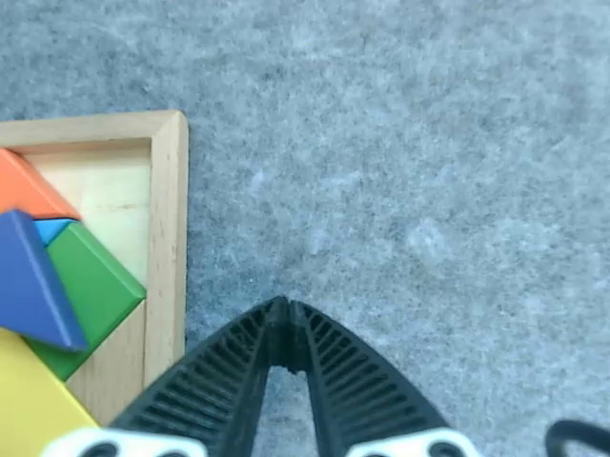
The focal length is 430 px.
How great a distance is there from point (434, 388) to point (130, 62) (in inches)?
5.97

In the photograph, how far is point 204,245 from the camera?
0.14m

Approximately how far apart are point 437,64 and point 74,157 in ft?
0.42

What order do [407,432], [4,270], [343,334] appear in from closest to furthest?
[407,432]
[343,334]
[4,270]

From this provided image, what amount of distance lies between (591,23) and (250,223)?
5.21 inches

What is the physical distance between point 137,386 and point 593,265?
0.468ft

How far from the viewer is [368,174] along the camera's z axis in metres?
0.14

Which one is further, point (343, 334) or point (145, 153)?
point (145, 153)

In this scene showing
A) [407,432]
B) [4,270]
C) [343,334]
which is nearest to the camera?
[407,432]

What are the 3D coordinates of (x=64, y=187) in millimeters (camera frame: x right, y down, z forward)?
(-86, -14, 148)

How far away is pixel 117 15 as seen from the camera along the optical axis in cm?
16.0

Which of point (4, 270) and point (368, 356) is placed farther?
point (4, 270)

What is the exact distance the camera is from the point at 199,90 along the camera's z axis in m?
0.15

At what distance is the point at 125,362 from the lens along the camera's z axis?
130 millimetres

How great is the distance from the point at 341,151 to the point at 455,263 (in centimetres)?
5.1

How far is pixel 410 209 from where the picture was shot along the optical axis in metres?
0.14

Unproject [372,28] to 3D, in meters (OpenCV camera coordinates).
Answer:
(0.020, -0.070, 0.150)

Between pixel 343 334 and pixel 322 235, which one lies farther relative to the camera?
pixel 322 235

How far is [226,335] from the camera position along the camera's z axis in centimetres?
10.1

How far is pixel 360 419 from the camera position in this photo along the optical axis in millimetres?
80

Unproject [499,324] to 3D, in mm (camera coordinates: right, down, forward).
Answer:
(56, 29, 132)

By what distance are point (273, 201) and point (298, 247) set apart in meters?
0.02

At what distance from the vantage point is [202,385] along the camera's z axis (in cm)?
8.6
